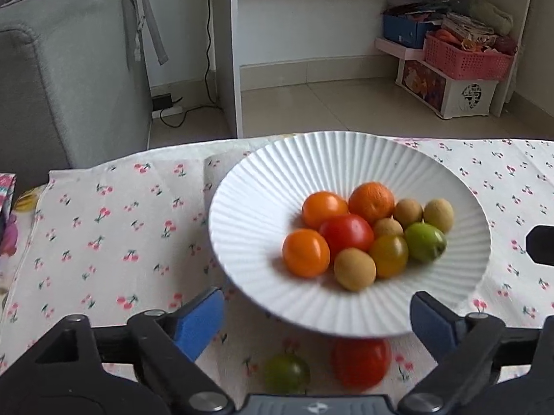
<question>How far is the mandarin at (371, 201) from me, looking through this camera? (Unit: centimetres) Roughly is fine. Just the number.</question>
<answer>28</answer>
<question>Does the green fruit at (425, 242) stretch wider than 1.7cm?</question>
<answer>Yes.</answer>
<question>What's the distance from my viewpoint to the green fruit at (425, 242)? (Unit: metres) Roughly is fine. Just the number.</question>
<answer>0.25</answer>
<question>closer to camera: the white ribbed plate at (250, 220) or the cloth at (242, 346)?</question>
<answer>cloth</answer>
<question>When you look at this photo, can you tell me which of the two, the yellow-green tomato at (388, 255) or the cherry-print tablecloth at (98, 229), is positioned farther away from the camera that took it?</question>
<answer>cherry-print tablecloth</answer>
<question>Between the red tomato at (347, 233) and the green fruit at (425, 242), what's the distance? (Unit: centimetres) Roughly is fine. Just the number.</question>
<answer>6</answer>
